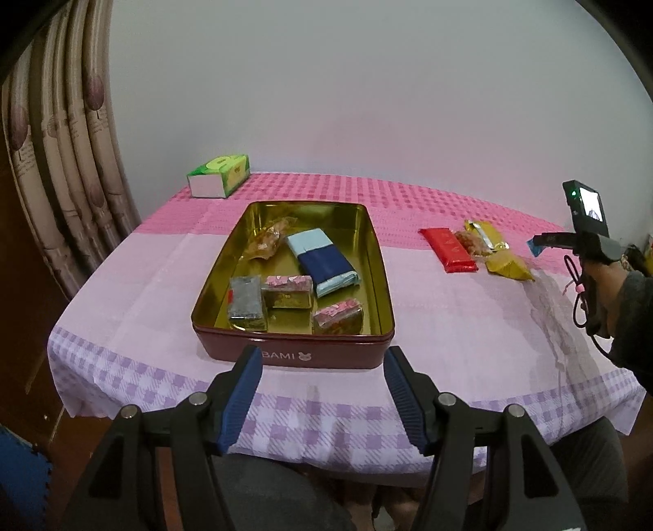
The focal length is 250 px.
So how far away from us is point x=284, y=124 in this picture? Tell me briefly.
Point x=284, y=124 sits 0.517 m from the camera.
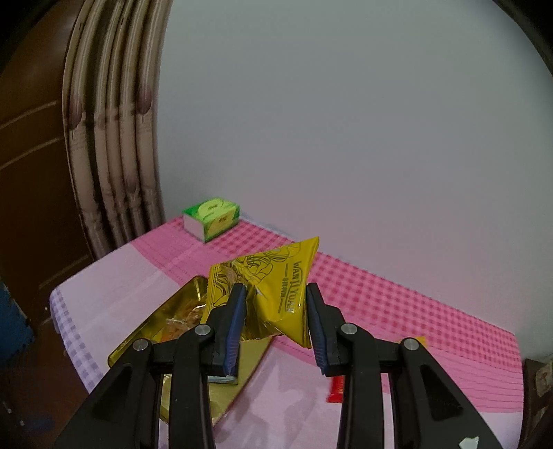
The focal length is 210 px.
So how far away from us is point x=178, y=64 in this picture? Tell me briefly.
Point x=178, y=64 sits 0.528 m from the camera.
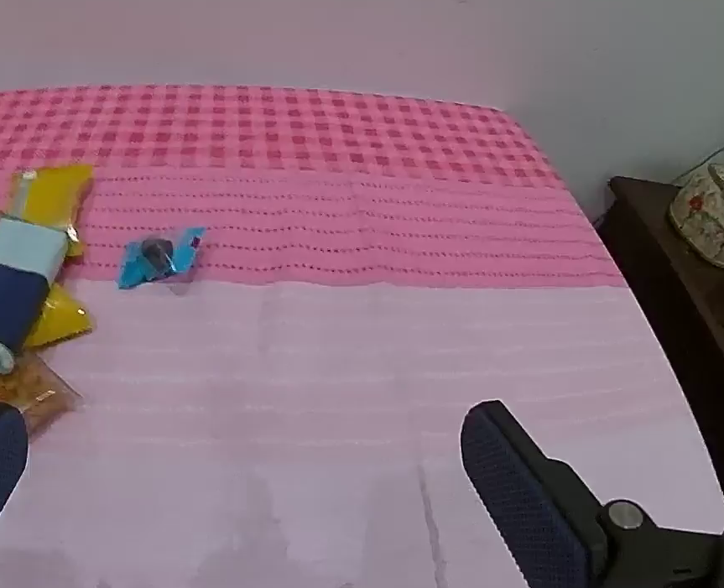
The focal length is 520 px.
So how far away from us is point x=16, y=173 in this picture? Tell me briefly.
Point x=16, y=173 sits 0.348 m from the camera.
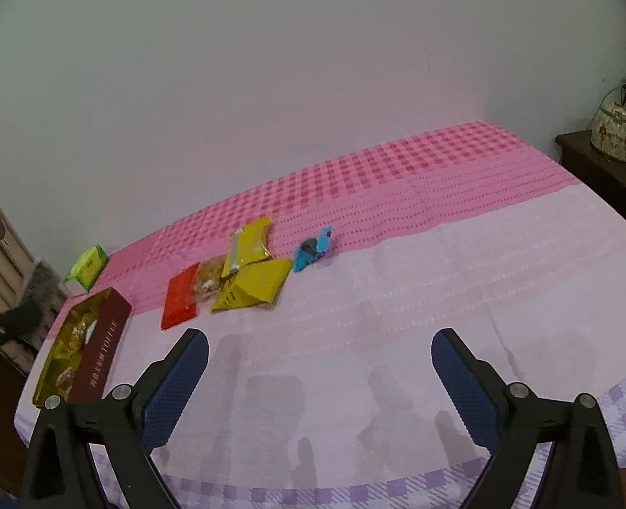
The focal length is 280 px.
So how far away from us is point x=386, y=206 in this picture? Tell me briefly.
Point x=386, y=206 sits 0.366 m from the camera.
